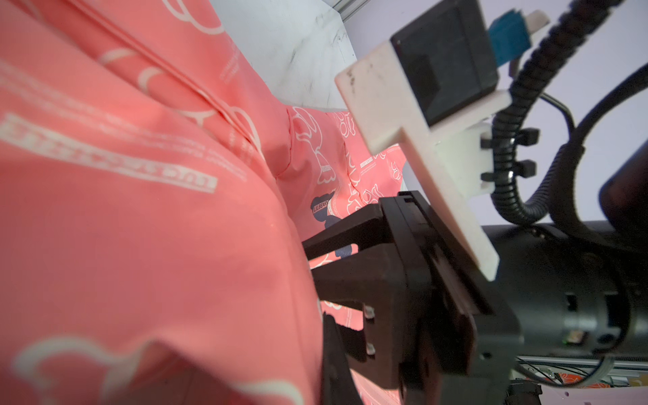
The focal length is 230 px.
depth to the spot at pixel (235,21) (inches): 7.7
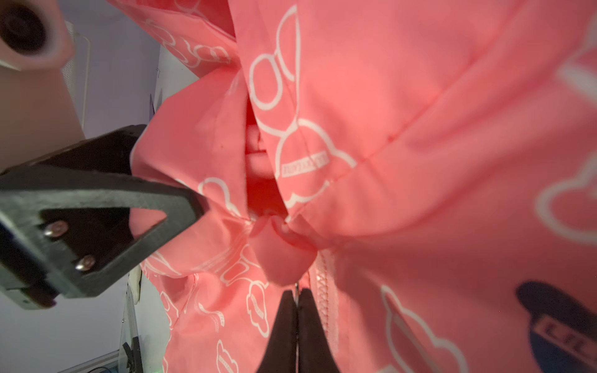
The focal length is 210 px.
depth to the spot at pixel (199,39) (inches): 5.5
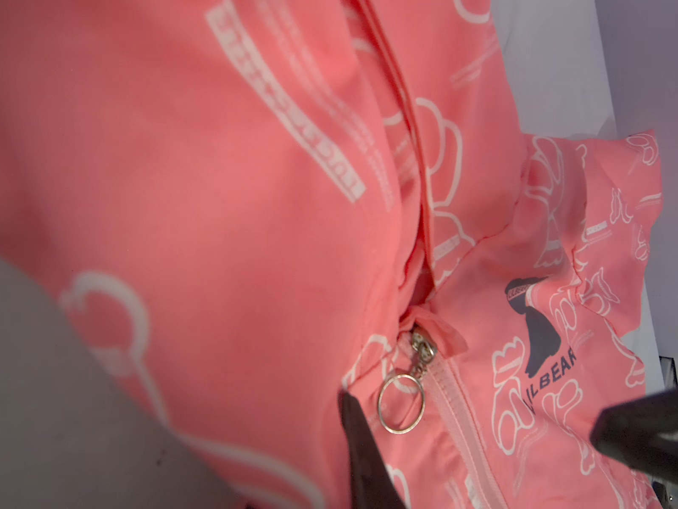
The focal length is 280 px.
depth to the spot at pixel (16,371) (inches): 2.3
